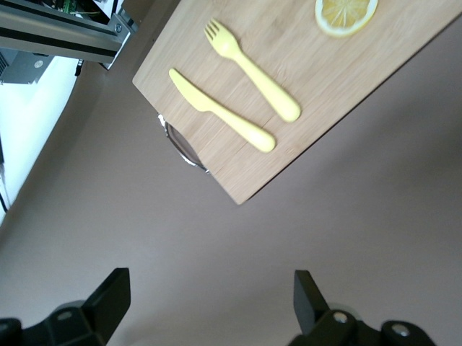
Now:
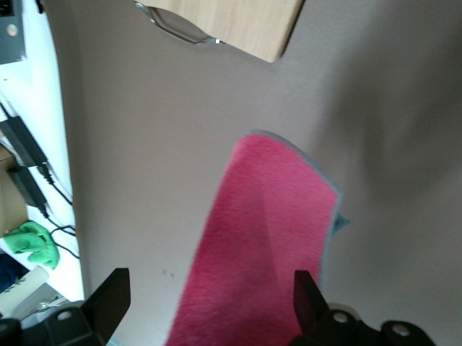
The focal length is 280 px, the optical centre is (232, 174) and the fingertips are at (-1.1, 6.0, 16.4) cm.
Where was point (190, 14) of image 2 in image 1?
[196, 146]
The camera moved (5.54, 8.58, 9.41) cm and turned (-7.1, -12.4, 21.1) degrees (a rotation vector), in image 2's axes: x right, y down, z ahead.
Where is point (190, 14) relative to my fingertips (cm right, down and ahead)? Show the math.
Same point in image 1: (196, 146)
Lens distortion: small
Without the rotation = (196, 146) rotated by (7.1, 12.4, -21.1) degrees = (241, 115)
Shift in y = 115 − 14 = 101 px
Pixels from centre = 115 − 174 = -59 px
Depth = (focal length × move down − pixels from centre × move ahead) ÷ shift = (280 × 8.58 − (-59) × 9.41) ÷ 101 = (2402.4 − (-555.19)) ÷ 101 = 2957.59 ÷ 101 = 29.3 cm
Right of the camera ≈ -4.4 cm
Down from the camera ≈ -16.9 cm
From the fingertips = (right, down, depth) − fingertips = (-4.4, -16.9, 29.3) − (-1.1, 6.0, 16.4) = (-3.3, -22.9, 12.9) cm
Between the fingers? no
